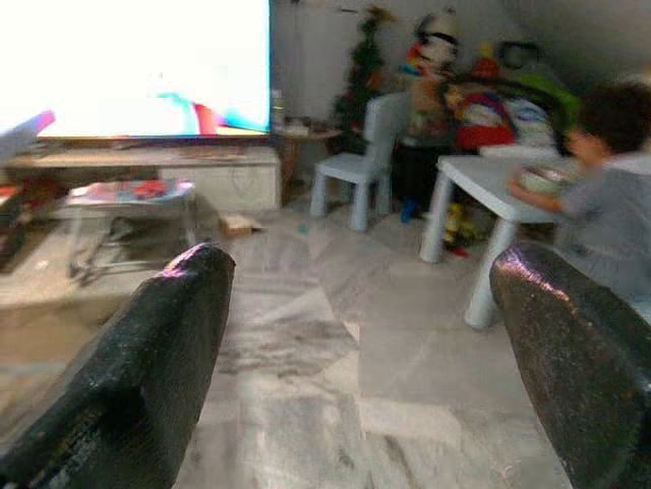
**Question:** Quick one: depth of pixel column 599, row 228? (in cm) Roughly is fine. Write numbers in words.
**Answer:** One hundred nine centimetres.

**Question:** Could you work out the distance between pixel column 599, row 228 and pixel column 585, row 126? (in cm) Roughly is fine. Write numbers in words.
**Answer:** Twenty-seven centimetres.

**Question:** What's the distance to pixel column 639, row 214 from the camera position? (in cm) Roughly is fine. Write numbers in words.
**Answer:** One hundred two centimetres.

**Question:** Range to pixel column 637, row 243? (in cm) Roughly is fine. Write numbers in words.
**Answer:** One hundred five centimetres.

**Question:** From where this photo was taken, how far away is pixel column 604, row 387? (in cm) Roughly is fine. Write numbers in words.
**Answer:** Six centimetres.

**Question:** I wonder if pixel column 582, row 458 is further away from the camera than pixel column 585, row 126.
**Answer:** No.

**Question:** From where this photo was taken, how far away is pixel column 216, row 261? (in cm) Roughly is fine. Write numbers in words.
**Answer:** Nine centimetres.

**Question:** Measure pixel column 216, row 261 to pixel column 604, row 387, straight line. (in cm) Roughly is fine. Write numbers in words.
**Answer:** Seven centimetres.

